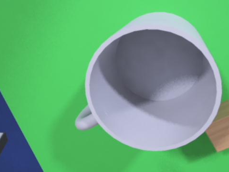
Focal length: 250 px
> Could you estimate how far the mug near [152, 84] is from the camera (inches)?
9.7
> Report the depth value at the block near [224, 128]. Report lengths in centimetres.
21.7
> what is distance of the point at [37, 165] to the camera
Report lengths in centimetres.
32.7
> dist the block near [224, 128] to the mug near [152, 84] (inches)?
3.1
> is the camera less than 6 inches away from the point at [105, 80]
no
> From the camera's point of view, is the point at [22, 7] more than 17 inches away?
no
